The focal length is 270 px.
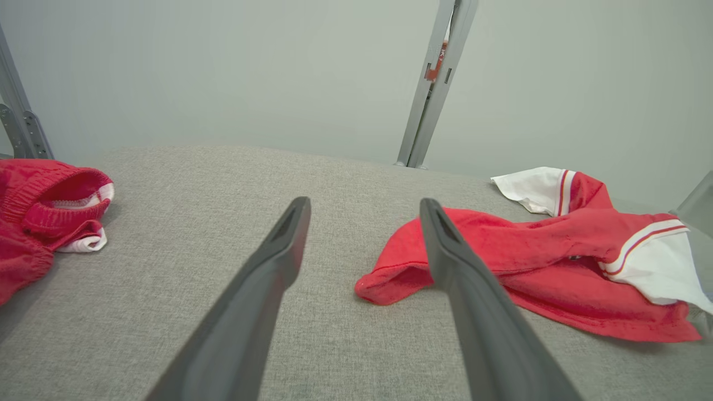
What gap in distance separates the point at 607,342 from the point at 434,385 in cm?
16.7

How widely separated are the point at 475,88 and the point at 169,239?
691 mm

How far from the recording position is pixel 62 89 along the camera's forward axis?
0.623 m

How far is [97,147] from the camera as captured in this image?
0.704 m

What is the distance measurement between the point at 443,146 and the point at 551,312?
56.5cm

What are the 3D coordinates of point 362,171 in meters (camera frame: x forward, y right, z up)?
(0.403, 0.010, 0.029)

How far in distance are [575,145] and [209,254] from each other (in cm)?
92.1

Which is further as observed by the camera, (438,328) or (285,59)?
(285,59)

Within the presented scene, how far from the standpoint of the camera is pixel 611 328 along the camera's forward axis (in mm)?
217

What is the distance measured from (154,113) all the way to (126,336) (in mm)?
677

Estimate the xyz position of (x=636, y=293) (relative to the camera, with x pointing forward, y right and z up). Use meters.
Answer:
(0.227, 0.246, -0.090)

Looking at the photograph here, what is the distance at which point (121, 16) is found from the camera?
55.3 centimetres

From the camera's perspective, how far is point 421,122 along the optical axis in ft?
2.351

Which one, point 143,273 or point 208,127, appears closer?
point 143,273

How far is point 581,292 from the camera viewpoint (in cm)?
22.6

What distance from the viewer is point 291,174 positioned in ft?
1.167

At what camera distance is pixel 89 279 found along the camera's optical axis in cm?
19.2

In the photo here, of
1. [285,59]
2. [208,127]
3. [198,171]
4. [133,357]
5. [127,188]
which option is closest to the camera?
[133,357]

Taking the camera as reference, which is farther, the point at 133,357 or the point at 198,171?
the point at 198,171

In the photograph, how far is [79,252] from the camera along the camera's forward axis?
0.208 metres

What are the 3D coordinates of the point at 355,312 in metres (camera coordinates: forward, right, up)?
(0.206, -0.001, -0.091)

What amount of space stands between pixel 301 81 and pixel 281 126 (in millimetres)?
125

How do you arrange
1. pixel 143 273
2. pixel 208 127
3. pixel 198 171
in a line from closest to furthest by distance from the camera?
pixel 143 273 → pixel 198 171 → pixel 208 127
